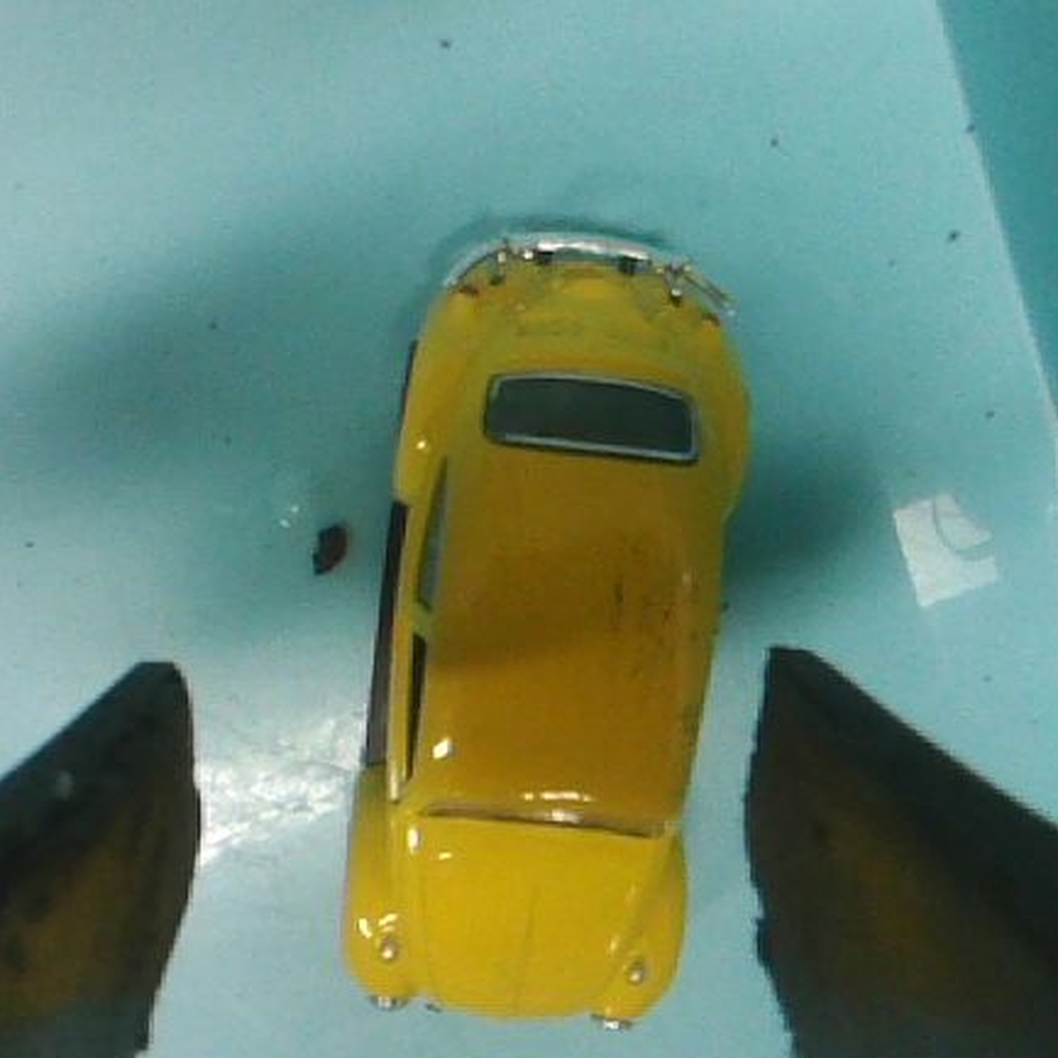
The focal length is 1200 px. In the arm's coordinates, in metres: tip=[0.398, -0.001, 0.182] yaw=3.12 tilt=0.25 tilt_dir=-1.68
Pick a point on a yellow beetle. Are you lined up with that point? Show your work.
Yellow beetle: at (572, 448)
Going straight down, the gripper lands at: (455, 724)
Gap right in the picture ≈ 0.012 m
Gap up in the picture ≈ 0.032 m
Picture right, in the arm's axes = (cos(yaw), sin(yaw)) = (cos(3.12), sin(3.12)) = (-1.000, 0.022)
Picture up, in the arm's axes = (-sin(yaw), cos(yaw)) = (-0.022, -1.000)
Move = gap right · picture right + gap up · picture up = 0.012 · (-1.000, 0.022) + 0.032 · (-0.022, -1.000) = (-0.013, -0.032) m
New position = tip + move = (0.398, -0.001) + (-0.013, -0.032) = (0.385, -0.033) m
Distance to move = √((-0.013)² + (-0.032)²) = 0.035 m
Lined up (within 0.02 m)? 0.035 ≥ 0.02, so no
